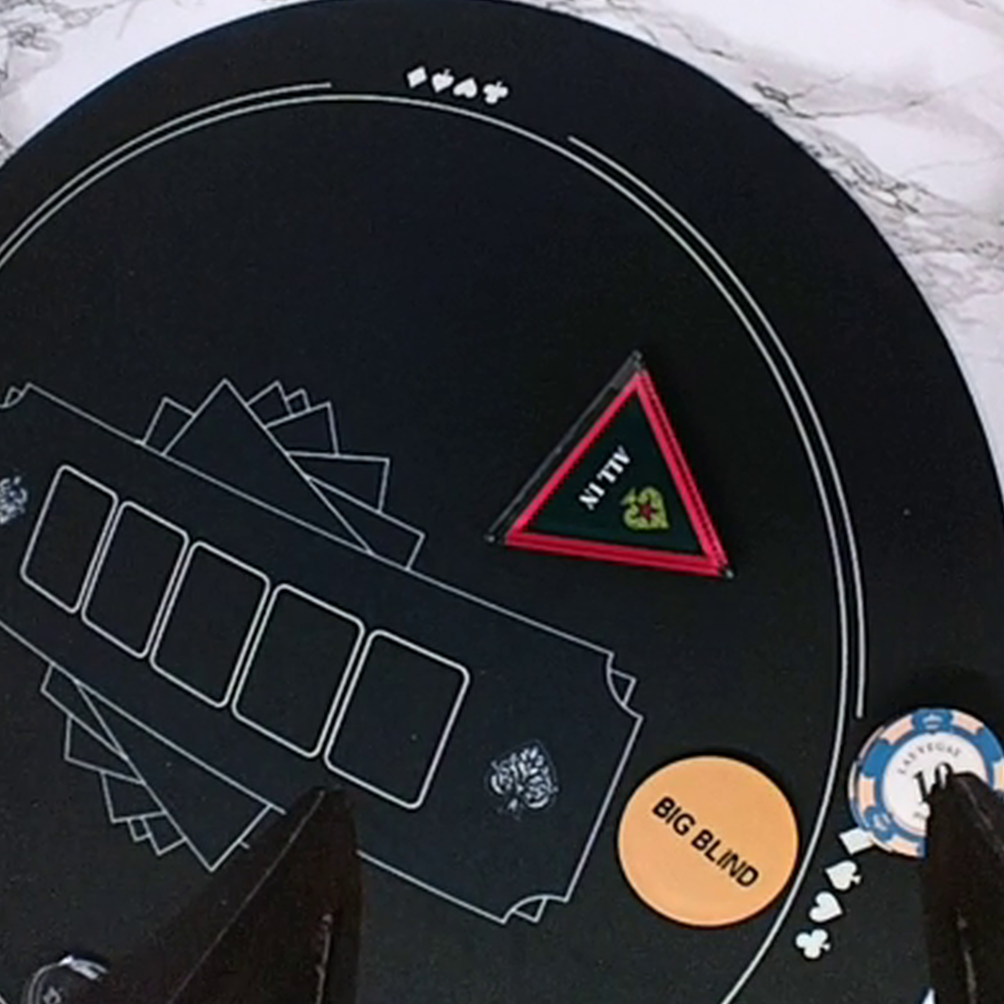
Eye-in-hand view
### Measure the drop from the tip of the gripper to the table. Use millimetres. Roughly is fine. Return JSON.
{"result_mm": 147}

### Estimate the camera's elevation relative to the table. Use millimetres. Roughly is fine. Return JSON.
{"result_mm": 251}

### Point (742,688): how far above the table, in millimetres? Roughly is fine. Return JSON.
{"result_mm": 0}

